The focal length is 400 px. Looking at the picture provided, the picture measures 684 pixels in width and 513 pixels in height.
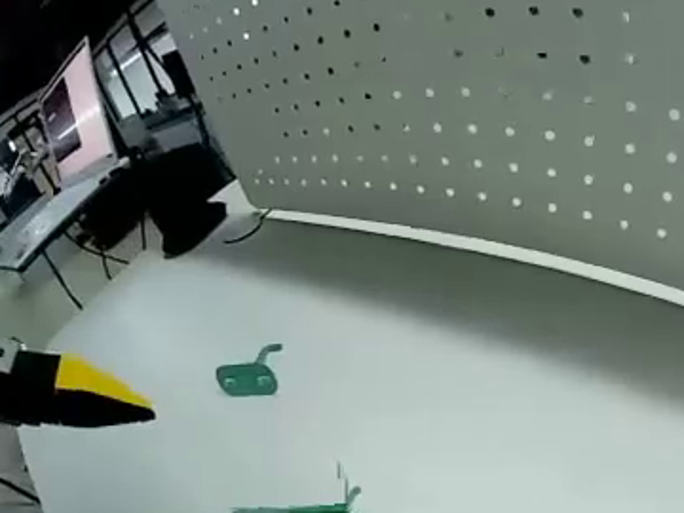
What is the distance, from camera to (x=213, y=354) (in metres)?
0.299

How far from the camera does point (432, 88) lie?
0.807 feet

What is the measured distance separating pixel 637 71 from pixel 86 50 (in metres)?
0.730

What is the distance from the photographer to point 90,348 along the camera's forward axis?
378 mm

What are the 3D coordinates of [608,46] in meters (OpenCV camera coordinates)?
(0.135, -0.119, 0.156)

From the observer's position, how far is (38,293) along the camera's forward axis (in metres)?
2.903

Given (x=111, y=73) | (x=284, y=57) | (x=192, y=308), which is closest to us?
(x=284, y=57)

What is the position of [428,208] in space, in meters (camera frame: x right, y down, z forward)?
(0.068, -0.040, 0.314)

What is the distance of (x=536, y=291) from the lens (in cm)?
25.2

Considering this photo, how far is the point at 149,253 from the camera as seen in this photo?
0.529m

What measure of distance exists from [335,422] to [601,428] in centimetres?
14.9

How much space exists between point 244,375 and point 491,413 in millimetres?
153

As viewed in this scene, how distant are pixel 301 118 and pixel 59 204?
587 mm

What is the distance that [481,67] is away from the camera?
215 millimetres

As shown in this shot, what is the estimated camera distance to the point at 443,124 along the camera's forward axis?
0.849 feet

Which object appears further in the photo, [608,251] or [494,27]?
[608,251]

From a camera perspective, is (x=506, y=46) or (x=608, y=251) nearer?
(x=506, y=46)
